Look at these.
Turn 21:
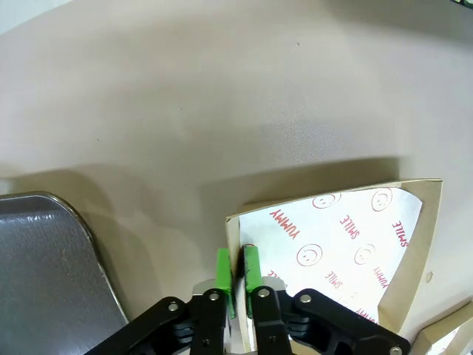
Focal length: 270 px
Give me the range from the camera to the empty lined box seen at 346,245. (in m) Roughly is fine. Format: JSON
{"answer_m": 0.16}
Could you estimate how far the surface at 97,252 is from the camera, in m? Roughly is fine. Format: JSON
{"answer_m": 0.15}
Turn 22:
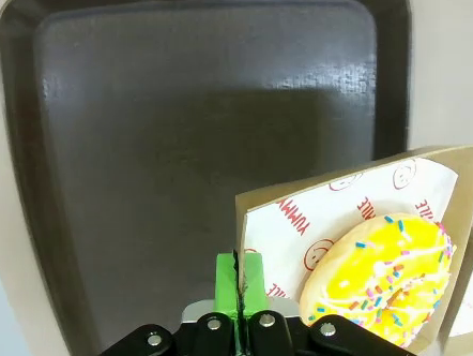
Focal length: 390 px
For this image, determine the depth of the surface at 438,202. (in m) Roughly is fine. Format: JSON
{"answer_m": 0.18}
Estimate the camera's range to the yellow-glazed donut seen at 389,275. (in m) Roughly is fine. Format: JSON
{"answer_m": 0.16}
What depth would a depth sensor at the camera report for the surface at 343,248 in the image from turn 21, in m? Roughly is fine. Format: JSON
{"answer_m": 0.16}
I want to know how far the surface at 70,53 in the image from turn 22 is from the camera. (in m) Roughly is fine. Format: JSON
{"answer_m": 0.25}
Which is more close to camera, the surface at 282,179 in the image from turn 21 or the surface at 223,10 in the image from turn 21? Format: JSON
{"answer": "surface at 223,10 in the image from turn 21"}
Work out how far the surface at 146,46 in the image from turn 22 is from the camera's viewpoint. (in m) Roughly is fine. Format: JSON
{"answer_m": 0.26}
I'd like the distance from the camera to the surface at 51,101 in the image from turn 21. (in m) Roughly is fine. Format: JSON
{"answer_m": 0.12}
